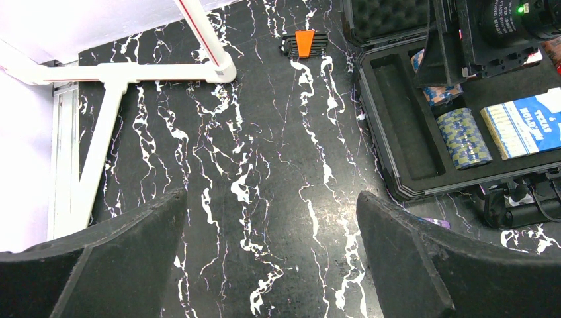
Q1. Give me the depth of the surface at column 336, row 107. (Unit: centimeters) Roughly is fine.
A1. Maybe 43 cm.

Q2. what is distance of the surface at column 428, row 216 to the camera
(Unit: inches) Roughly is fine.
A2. It's about 14 in away.

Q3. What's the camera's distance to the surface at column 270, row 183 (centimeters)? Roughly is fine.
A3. Approximately 41 cm.

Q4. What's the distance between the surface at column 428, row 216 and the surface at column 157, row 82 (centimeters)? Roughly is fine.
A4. Approximately 47 cm.

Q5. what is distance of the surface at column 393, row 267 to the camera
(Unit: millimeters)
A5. Close to 105 mm.

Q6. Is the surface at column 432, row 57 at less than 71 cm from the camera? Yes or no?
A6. Yes

